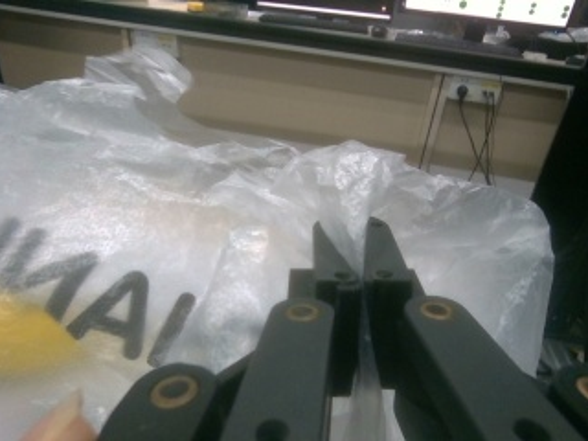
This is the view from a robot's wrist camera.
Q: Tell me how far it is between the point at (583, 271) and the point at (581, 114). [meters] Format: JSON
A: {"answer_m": 0.44}
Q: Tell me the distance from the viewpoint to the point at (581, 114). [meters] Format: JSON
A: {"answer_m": 1.01}
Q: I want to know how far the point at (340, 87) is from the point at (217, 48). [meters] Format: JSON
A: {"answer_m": 0.48}
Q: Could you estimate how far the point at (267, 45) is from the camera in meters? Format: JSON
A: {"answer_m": 1.46}
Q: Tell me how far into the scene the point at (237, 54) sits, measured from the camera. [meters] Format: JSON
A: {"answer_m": 1.51}
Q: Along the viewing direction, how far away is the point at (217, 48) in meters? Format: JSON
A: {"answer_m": 1.51}
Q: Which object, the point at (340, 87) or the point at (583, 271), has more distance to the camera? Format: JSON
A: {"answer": "point at (340, 87)"}
